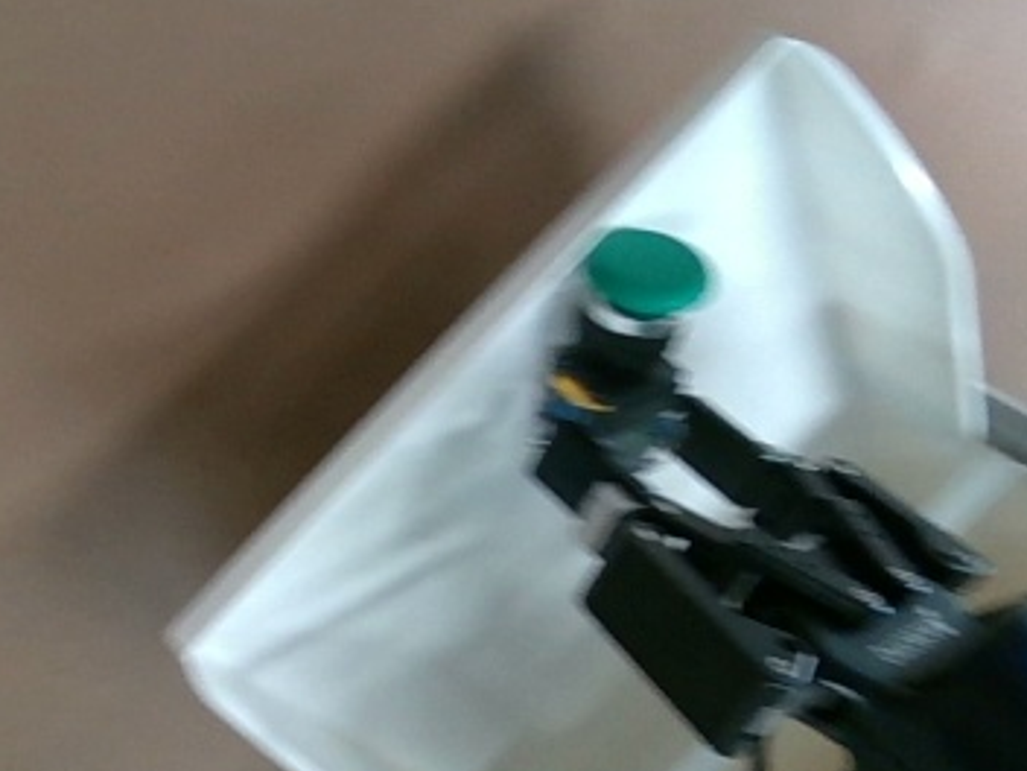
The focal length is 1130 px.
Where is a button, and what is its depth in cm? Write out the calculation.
Position in the image: (634, 287)
Endpoints: (586, 256), (708, 296)
Size in pixels = sqrt((708 - 586)**2 + (296 - 256)**2) = 128 px
Real size ~ 3.7 cm
Depth = focal length * real size / size in pixels = 1130 * 3.7 / 128 = 32.7 cm
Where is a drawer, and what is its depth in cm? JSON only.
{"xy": [377, 646], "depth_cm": 41.1}
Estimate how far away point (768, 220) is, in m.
0.39
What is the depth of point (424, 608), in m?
0.41
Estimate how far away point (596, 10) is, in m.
0.39
